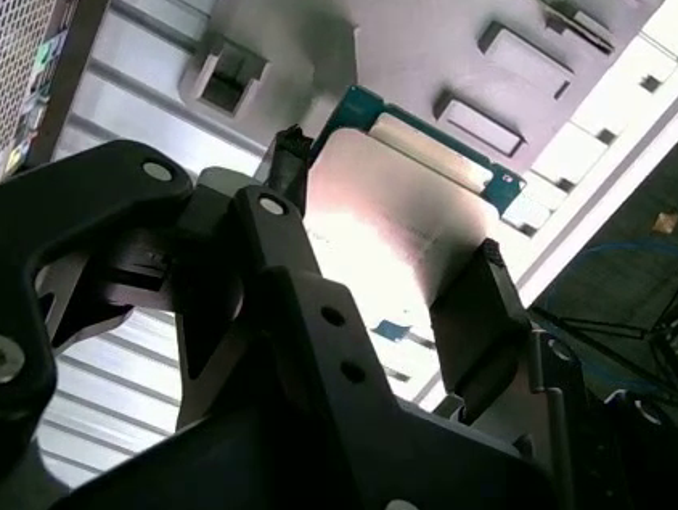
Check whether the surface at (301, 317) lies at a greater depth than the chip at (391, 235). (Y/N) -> N.
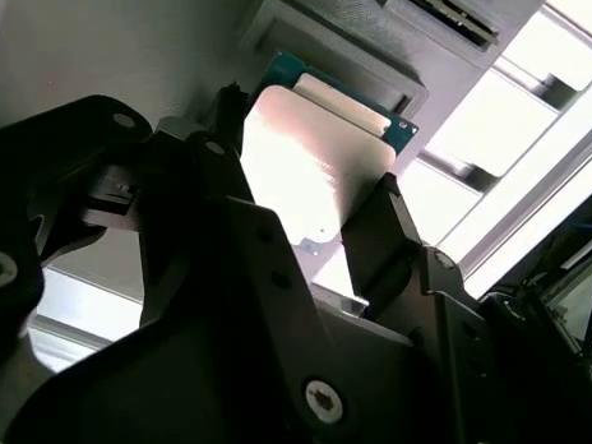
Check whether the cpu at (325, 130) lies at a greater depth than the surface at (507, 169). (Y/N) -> N.
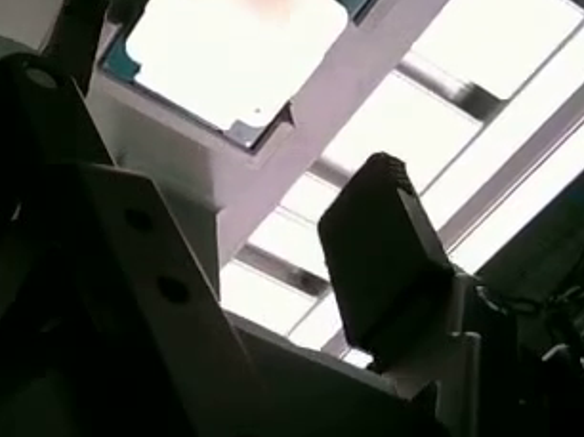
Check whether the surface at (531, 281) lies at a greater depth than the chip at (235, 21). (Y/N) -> Y.
